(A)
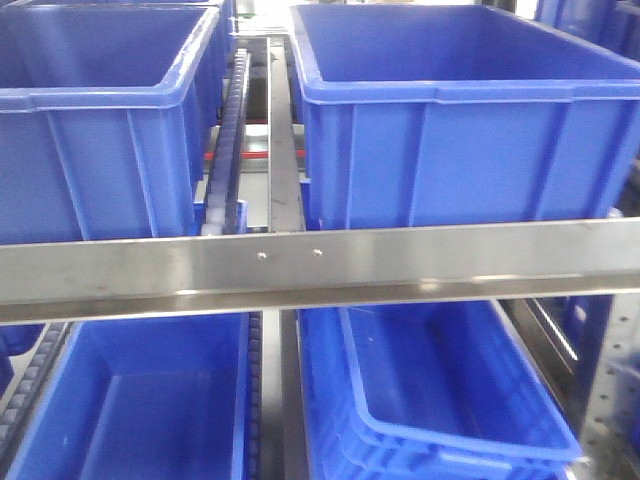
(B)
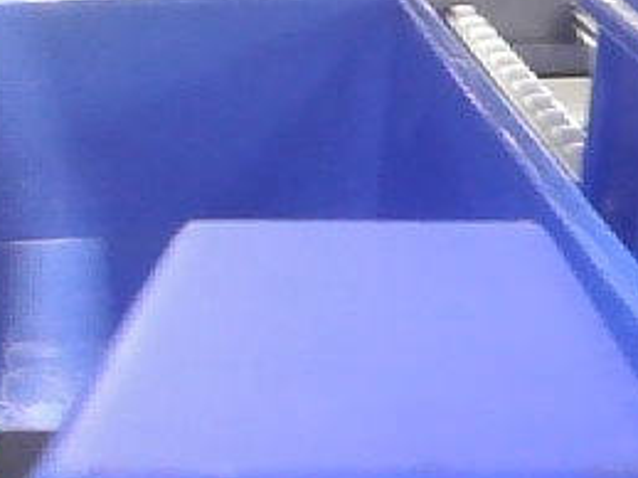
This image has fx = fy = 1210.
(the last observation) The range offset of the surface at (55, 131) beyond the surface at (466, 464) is 70.0 cm.
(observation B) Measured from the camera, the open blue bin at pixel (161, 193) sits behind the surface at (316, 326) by 71.0 cm.
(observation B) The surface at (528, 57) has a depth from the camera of 134.2 cm.
